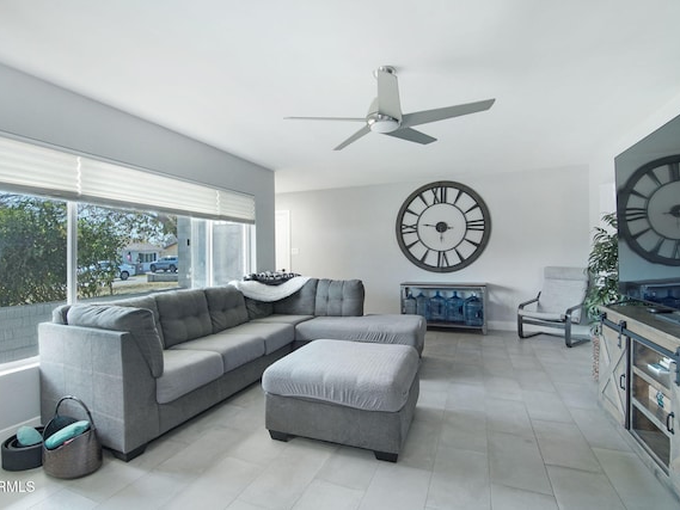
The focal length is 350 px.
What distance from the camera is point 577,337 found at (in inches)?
187

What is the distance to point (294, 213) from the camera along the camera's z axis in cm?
668

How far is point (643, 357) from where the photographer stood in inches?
81.8

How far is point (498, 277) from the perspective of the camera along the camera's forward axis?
535 cm

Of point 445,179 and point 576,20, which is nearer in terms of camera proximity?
point 576,20

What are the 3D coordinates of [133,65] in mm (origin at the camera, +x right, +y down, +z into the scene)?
(-1312, -1203, 2162)

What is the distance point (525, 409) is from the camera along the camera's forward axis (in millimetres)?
2649

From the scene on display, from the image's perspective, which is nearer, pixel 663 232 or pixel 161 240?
pixel 663 232

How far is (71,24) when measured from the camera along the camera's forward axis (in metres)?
1.77

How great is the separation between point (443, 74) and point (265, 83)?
1217mm

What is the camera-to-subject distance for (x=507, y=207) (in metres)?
5.31

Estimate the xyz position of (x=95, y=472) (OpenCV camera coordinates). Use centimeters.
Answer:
(-136, 120, 189)

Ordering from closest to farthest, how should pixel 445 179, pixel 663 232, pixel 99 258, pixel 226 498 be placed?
pixel 226 498, pixel 663 232, pixel 99 258, pixel 445 179

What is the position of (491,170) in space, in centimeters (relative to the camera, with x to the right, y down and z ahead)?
(221, -124, 514)

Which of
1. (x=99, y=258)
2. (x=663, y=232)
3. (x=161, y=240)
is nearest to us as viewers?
(x=663, y=232)

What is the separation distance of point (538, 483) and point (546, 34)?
2381 millimetres

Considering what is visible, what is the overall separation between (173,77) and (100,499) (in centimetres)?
249

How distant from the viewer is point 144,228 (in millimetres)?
3245

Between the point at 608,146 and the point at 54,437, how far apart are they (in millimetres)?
5542

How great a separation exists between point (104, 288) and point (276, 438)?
6.29ft

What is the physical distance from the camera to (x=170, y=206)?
343cm

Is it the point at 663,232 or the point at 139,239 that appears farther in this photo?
the point at 139,239

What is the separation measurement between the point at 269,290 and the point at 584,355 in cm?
369
